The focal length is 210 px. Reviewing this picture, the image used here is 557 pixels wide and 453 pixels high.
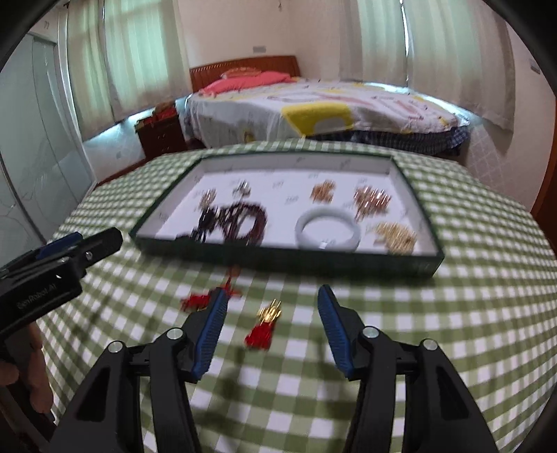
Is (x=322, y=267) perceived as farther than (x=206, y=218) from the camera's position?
No

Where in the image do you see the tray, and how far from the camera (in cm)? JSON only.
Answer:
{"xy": [289, 257], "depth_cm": 17.4}

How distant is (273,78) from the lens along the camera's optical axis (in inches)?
66.82

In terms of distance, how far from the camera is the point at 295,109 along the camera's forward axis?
0.469 meters

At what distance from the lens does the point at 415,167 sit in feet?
0.984

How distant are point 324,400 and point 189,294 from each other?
0.147m

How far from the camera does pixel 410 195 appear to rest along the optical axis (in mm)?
217

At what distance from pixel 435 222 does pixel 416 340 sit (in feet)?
0.551

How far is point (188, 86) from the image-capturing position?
5.622 feet

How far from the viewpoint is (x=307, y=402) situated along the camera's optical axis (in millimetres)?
111

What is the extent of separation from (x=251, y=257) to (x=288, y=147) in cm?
35.4

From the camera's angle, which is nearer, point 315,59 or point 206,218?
point 206,218

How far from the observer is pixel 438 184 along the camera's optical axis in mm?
273

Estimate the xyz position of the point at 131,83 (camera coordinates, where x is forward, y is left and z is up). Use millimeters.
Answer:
(1397, 1449, 1620)

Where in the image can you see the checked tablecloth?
[470,314]

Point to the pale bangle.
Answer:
(327, 231)

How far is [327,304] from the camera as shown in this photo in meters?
0.100

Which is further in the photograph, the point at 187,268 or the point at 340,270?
the point at 187,268

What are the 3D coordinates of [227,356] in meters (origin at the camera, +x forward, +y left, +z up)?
(0.142, 0.033, -0.089)

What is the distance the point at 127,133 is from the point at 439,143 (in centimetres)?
277.9
